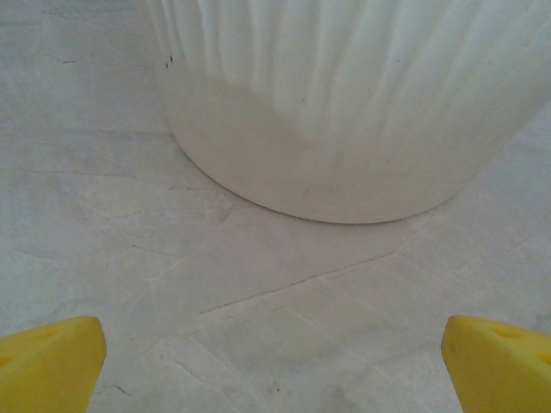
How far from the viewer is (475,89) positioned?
10.9cm

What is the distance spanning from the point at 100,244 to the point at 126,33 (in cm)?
20.0

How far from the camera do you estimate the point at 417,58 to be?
0.332 feet

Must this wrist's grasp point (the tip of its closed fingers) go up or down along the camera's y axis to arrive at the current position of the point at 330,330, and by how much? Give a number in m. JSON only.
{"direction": "down", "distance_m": 0.018}

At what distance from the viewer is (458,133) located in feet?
0.41

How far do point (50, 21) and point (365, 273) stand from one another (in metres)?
0.31

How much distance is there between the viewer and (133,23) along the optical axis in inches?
11.16

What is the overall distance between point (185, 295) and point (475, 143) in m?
0.14

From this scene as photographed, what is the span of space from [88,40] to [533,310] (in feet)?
1.11

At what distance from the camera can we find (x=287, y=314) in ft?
0.49

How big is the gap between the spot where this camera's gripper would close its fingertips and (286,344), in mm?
54

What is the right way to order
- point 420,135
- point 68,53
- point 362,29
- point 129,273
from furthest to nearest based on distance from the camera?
1. point 68,53
2. point 129,273
3. point 420,135
4. point 362,29

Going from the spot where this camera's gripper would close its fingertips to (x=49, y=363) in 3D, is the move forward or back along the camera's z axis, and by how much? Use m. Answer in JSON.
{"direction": "back", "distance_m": 0.020}

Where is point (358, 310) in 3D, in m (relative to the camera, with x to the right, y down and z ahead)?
(0.040, 0.047, 0.153)

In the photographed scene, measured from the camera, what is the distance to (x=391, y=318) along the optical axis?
0.15 meters

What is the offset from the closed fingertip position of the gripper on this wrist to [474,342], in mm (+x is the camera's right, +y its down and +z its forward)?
(48, -3, -13)

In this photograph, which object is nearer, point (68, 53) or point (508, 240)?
point (508, 240)

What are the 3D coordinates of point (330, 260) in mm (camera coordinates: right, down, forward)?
(29, 26, 167)

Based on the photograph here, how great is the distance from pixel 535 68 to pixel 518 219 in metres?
0.12

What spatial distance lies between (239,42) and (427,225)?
13.7 cm

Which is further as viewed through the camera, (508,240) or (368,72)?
(508,240)

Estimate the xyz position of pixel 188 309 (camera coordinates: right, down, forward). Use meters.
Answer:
(-0.035, 0.044, 0.147)

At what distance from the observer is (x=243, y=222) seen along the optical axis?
0.18 meters

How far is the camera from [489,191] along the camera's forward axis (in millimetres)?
205

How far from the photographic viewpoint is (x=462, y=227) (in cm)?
18.6

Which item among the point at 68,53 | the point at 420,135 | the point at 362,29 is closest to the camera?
the point at 362,29

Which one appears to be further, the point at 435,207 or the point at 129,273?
the point at 435,207
